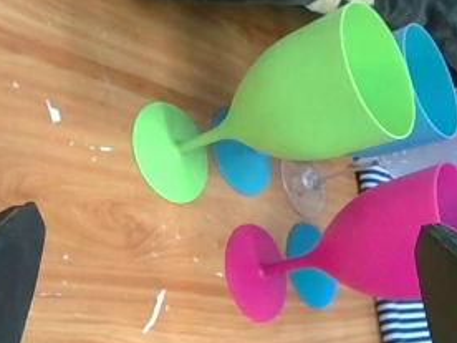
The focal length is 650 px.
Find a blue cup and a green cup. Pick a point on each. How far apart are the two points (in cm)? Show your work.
Blue cup: at (431, 78), depth: about 46.3 cm
Green cup: at (328, 91), depth: about 34.1 cm
Offset across the image: about 9.5 cm
Depth offset = 46.3 - 34.1 = 12.2 cm
Straight-line distance = sqrt(offset across the image^2 + depth offset^2) = sqrt(9.5^2 + 12.2^2) = 15.5 cm
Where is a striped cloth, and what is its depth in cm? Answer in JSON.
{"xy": [403, 318], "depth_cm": 63.9}
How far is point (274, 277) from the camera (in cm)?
51.1
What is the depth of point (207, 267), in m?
0.457
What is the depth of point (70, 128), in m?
0.396
